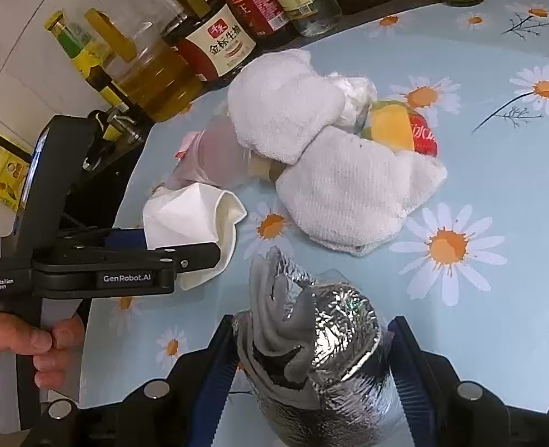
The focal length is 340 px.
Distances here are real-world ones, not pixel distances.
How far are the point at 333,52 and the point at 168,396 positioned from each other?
376 millimetres

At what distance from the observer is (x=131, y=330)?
0.30 meters

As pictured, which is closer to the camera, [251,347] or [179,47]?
[251,347]

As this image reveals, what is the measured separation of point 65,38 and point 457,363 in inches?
25.24

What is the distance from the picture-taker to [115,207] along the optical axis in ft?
2.25

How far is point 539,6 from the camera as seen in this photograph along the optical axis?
0.22m

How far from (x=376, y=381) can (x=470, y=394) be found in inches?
1.45

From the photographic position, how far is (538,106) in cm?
18.3

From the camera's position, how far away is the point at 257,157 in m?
0.24

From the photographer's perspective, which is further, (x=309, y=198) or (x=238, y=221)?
(x=238, y=221)

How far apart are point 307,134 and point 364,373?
148mm

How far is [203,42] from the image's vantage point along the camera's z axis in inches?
15.28

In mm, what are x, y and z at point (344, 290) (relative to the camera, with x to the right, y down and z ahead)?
(22, 22, 107)

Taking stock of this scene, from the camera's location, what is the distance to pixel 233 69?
1.405 ft

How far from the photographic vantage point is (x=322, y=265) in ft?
0.73

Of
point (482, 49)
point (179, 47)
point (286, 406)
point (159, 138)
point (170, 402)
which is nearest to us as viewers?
point (170, 402)

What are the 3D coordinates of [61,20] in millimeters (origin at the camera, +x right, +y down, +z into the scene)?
(-356, -331, 404)
